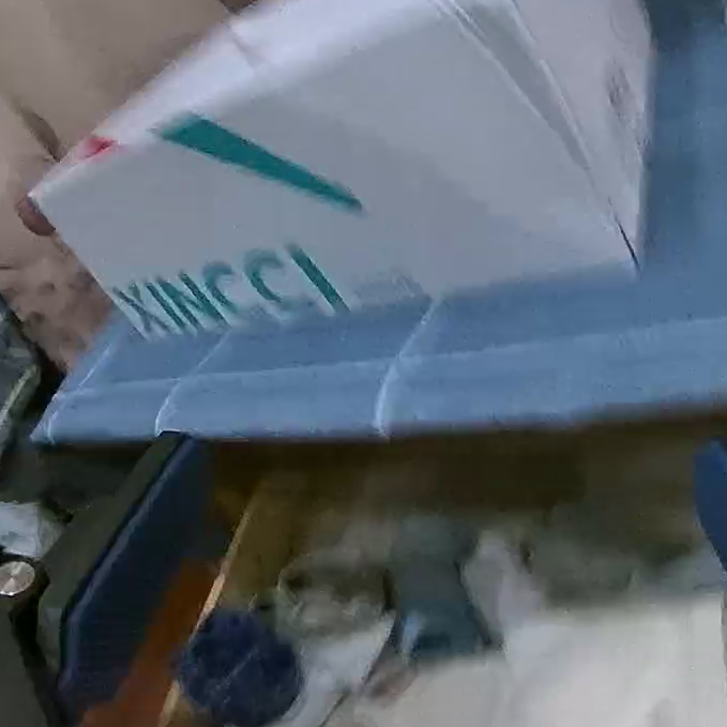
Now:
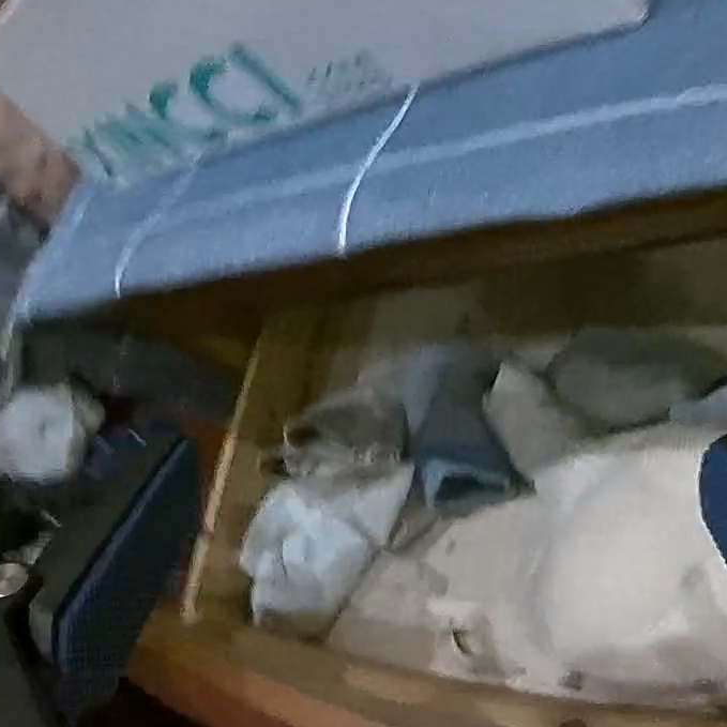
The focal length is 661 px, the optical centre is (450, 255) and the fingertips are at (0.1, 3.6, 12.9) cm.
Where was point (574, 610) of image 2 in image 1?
out of view
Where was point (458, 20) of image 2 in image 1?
[483, 251]
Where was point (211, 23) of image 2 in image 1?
[271, 222]
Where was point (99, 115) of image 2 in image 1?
[149, 275]
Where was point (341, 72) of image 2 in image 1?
[378, 279]
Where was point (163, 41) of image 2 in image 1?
[224, 227]
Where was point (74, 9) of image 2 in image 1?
[146, 184]
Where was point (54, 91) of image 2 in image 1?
[109, 245]
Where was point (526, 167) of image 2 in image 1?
[532, 378]
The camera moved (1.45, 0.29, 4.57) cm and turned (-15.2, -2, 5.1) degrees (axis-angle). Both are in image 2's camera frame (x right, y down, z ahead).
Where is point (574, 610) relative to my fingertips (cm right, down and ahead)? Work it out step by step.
In image 1: out of view, so can't triangulate
Depth ≈ 24.6 cm
Right of the camera ≈ 5.2 cm
Down from the camera ≈ 14.9 cm
From the fingertips = (right, down, depth) - fingertips = (5.2, 14.9, 24.6) - (0.1, 3.6, 12.9) = (5.1, 11.3, 11.7) cm
If I closed now, would that point be between the fingertips? no
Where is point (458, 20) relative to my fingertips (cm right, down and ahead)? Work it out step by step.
In image 1: (483, 251)
Lens distortion: too large to triangulate
Depth ≈ 18.0 cm
Right of the camera ≈ 0.2 cm
Down from the camera ≈ -6.7 cm
From the fingertips = (right, down, depth) - fingertips = (0.2, -6.7, 18.0) - (0.1, 3.6, 12.9) = (0.1, -10.3, 5.1) cm
If I closed now, would that point be between the fingertips? no
